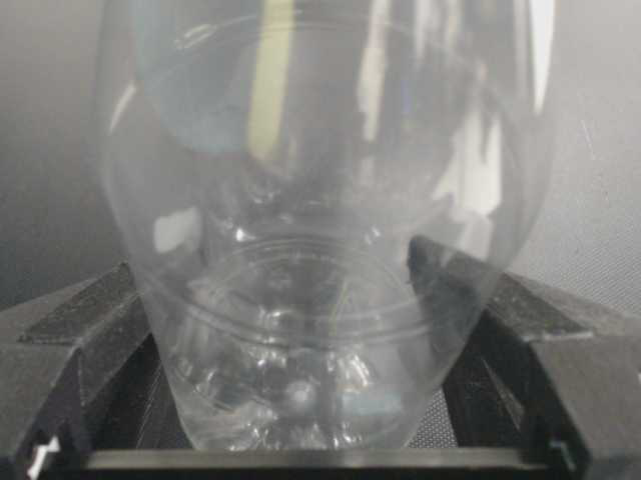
How far does the camera sit from the point at <621, 146>? (Unit: centimetres) A rough figure will do.
Answer: 23 centimeters
Give me the depth of the point at <23, 270>. (Unit: centimetres) A rough figure will do.
Answer: 19 centimeters
If I'm looking through this camera, how far away is the point at <630, 115>? (Unit: centimetres) A rough figure will do.
Answer: 24 centimeters
What's the depth of the point at <622, 111> in this frame? (Unit: centimetres) A rough figure will do.
Answer: 24 centimeters
At what distance from the camera does the point at <571, 201> appear? (Unit: centimetres) A rough figure will do.
Answer: 22 centimeters
How far does the camera sit from the point at <46, 23>? (Unit: centimetres) A rough figure will do.
Answer: 24 centimeters
